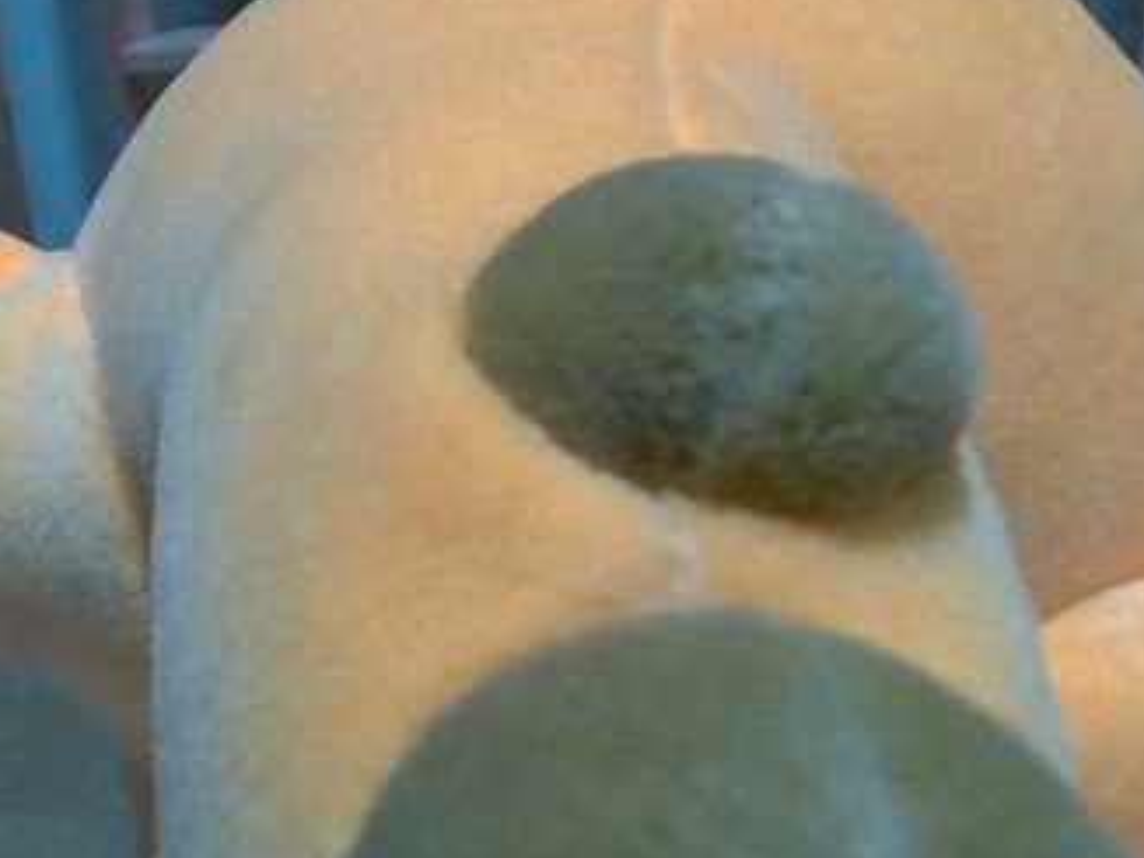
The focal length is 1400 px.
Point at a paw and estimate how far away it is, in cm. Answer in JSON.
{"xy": [718, 330], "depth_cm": 6.1}
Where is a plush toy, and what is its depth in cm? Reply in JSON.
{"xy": [669, 404], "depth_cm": 6.1}
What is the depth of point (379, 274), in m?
0.07
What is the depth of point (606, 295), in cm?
6.4
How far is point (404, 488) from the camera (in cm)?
6.6
